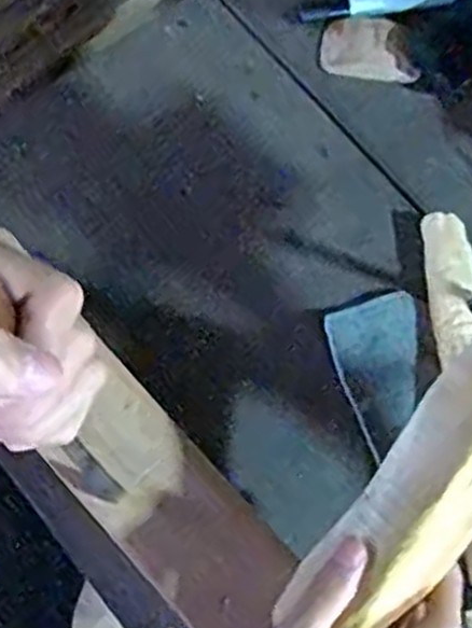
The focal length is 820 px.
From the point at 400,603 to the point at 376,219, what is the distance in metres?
0.286

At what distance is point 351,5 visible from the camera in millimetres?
608

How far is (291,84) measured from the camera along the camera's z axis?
60.9 cm

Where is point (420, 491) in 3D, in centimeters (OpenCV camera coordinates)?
(8.7, 8.4, 38.6)

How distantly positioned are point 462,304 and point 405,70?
0.181 metres

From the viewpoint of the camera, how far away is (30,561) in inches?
20.45

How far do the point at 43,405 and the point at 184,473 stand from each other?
0.213 m

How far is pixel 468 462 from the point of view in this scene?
0.376 m

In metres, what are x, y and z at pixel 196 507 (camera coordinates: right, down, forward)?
(-0.023, 0.112, 0.469)

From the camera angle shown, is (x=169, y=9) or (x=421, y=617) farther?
(x=169, y=9)

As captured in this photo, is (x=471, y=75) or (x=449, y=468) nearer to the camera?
(x=449, y=468)

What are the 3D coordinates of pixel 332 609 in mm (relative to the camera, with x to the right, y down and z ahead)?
(45, 138, 377)

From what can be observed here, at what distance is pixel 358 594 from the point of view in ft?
1.260

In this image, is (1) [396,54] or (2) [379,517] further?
(1) [396,54]

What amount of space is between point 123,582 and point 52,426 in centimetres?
26.7

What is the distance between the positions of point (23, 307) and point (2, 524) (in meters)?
0.302

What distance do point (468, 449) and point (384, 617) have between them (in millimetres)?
90

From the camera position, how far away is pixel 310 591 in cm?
38.3

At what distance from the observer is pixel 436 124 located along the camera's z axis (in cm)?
59.4

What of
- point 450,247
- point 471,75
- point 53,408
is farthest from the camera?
point 471,75

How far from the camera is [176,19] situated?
2.017ft

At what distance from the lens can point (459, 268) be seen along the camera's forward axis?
0.539 m

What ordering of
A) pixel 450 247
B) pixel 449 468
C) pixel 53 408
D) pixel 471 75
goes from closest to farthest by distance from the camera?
pixel 53 408, pixel 449 468, pixel 450 247, pixel 471 75
